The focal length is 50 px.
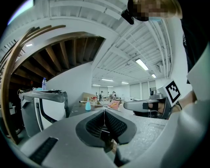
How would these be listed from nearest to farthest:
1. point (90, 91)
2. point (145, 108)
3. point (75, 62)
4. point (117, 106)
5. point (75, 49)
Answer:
1. point (145, 108)
2. point (75, 49)
3. point (75, 62)
4. point (90, 91)
5. point (117, 106)

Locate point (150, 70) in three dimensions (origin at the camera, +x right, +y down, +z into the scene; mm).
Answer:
(3148, -956, 2646)

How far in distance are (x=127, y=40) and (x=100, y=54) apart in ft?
3.14

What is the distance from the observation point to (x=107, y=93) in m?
6.05

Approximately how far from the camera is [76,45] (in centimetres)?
97.4

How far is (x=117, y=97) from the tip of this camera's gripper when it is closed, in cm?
573.7

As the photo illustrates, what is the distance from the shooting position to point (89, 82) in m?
2.11

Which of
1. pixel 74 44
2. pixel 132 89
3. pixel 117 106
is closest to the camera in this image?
pixel 74 44

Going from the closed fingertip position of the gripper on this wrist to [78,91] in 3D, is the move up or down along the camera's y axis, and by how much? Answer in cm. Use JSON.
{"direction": "down", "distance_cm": 24.8}

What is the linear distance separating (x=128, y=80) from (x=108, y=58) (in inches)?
157.45

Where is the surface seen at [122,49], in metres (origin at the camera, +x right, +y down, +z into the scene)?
(0.676, -1.282, 1.558)

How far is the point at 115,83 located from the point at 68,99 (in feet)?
14.99

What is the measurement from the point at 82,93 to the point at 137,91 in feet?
17.17

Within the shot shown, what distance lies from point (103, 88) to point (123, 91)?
7.768 feet

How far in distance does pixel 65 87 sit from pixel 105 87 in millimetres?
4878

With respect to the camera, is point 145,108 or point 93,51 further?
point 93,51

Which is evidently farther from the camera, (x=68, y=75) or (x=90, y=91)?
(x=90, y=91)

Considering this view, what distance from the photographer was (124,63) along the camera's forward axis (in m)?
2.40

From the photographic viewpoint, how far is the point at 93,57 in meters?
1.99

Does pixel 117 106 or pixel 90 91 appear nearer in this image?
pixel 90 91

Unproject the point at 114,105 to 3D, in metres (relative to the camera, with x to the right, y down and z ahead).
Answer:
(0.710, 1.543, 3.304)

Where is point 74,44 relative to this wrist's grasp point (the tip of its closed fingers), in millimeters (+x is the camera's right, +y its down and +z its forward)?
(-677, -926, 720)

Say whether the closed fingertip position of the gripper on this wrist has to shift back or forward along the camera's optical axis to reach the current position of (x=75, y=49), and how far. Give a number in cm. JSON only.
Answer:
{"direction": "forward", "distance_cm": 96.2}

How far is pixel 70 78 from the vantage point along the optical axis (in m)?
1.62

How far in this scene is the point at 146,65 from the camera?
176.2cm

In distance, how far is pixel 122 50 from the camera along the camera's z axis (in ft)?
5.33

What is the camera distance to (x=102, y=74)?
4105 mm
